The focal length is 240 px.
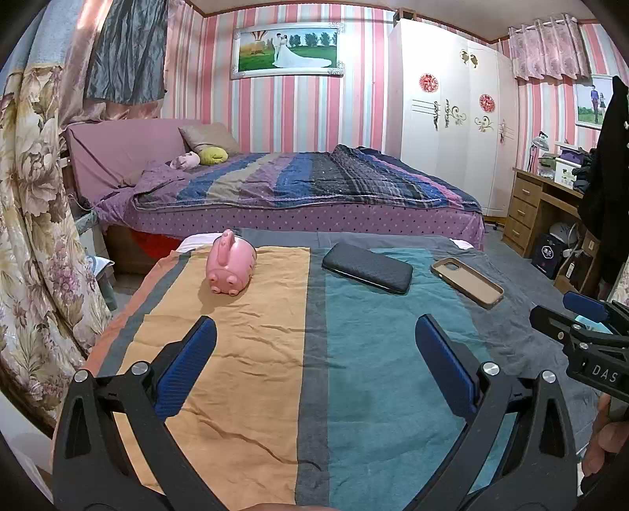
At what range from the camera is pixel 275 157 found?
79.75 inches

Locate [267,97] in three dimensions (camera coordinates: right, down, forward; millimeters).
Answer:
(-541, -1784, 2400)

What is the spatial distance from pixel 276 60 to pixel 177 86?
116.5 cm

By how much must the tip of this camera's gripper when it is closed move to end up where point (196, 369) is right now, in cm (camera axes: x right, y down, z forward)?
(-4.9, 1.5, -4.5)

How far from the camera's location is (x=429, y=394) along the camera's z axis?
0.673ft

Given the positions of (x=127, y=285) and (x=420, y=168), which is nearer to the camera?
(x=127, y=285)

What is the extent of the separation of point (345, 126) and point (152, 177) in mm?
2172

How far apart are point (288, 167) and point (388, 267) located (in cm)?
113.8

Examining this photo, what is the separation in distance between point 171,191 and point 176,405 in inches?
47.48

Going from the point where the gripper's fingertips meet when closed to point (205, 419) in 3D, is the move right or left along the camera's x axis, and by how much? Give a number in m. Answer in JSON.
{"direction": "left", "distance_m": 0.102}

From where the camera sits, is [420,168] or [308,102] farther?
[308,102]

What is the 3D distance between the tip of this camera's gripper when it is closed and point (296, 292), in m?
0.241

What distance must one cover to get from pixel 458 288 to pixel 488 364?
0.360 m

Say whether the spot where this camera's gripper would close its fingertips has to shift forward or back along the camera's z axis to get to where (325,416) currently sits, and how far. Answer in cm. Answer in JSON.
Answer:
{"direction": "forward", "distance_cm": 6.1}

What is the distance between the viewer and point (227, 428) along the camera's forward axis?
166 millimetres

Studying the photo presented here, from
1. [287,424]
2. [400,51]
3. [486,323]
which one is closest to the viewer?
[287,424]

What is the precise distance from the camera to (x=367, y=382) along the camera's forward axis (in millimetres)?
228

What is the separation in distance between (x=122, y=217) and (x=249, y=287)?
42.62 inches

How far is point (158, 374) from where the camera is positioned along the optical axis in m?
0.062

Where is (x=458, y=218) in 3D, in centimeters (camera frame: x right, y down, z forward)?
(63.6, -14.1, 93.6)

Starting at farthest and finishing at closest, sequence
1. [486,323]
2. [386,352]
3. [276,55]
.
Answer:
[276,55]
[486,323]
[386,352]

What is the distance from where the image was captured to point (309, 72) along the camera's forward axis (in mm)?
2252

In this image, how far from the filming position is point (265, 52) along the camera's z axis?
2.118m

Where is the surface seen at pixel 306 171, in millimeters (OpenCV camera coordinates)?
(-44, -426, 1264)

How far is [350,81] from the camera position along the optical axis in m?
2.295

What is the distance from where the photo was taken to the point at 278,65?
2.203 meters

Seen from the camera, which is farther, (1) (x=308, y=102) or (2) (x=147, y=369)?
(1) (x=308, y=102)
